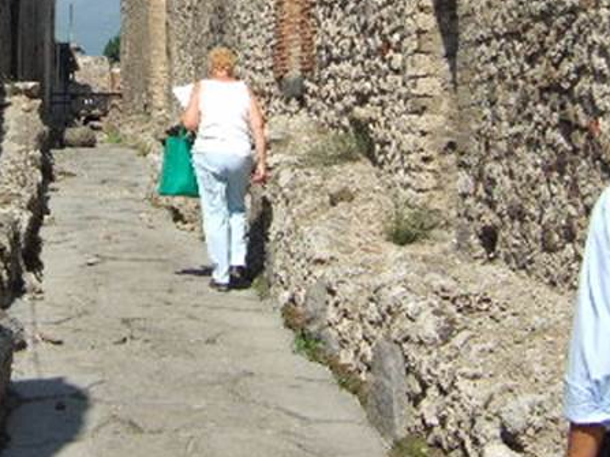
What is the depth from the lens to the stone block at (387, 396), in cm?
478.1
